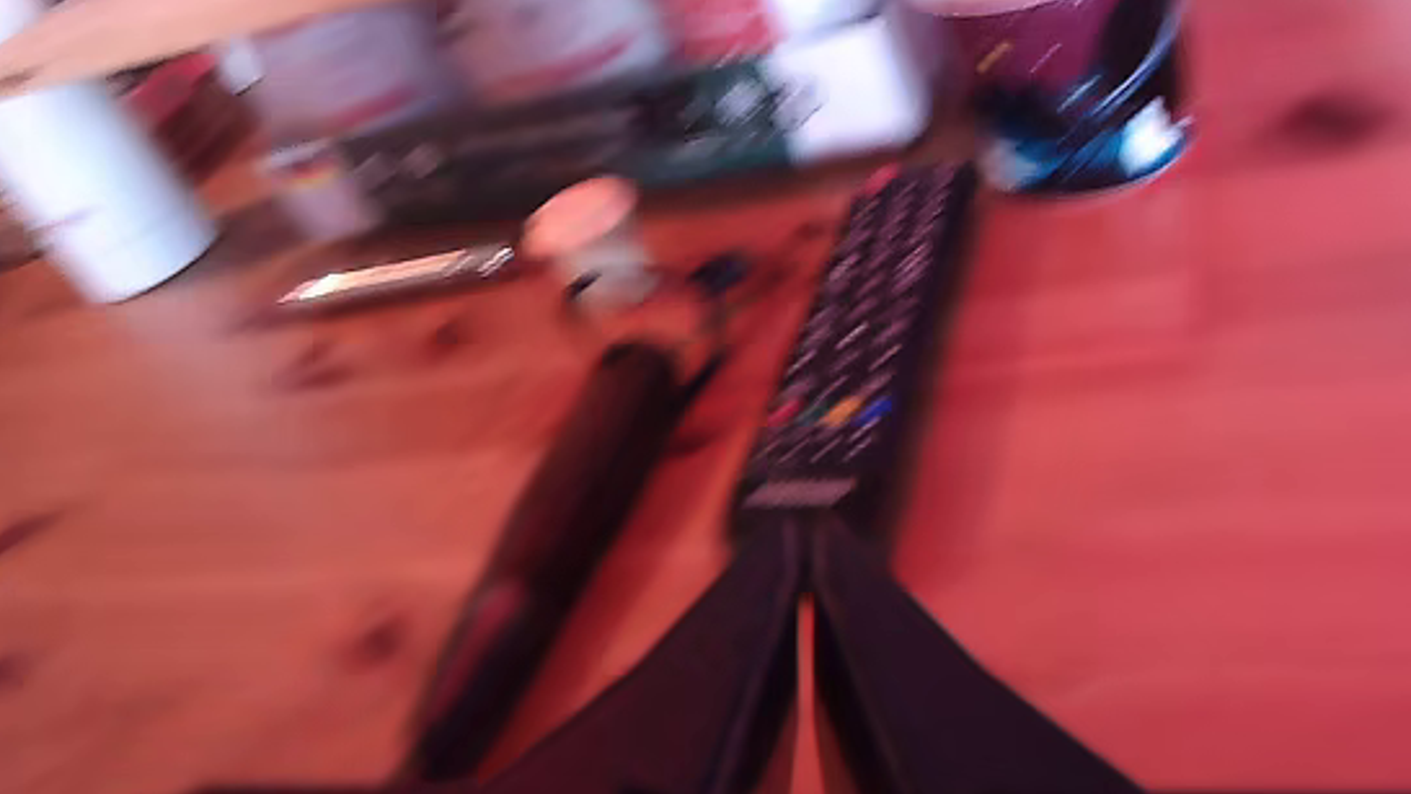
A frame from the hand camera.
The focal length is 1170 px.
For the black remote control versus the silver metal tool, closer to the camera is the black remote control.
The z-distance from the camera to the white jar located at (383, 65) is 0.522 meters.
